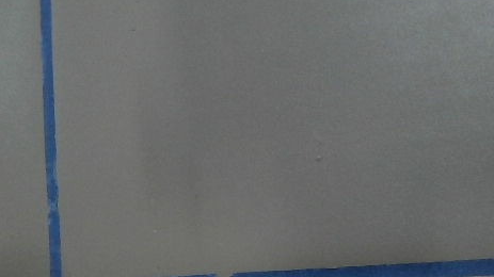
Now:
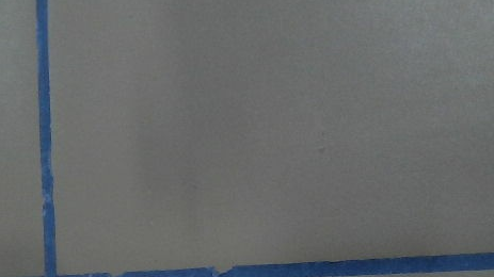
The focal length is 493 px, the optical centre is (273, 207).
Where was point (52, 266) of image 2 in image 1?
[58, 274]
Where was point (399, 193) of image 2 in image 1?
[395, 201]
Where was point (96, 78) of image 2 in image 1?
[99, 90]
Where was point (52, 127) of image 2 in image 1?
[57, 138]
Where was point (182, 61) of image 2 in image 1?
[183, 73]
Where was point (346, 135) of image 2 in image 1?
[342, 145]
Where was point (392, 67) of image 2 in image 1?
[387, 78]
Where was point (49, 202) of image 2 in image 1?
[54, 211]
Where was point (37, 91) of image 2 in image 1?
[42, 102]
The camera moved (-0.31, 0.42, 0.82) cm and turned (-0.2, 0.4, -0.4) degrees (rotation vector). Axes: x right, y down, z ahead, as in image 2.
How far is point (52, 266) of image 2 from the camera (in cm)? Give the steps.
Match in image 1: (58, 274)
Lens distortion: small
With the camera's turn undone = (58, 274) rotated by (0.2, -0.4, 0.4) degrees = (54, 271)
Parallax in y = 271 - 266 = 5 px, too small to triangulate
Depth by eye ≈ 35.5 cm
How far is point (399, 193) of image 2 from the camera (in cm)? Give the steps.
Match in image 1: (395, 201)
Lens distortion: small
With the camera's turn undone = (395, 201) rotated by (0.2, -0.4, 0.4) degrees = (391, 200)
Parallax in x = 391 - 399 = -8 px, too small to triangulate
Depth by eye ≈ 30.0 cm
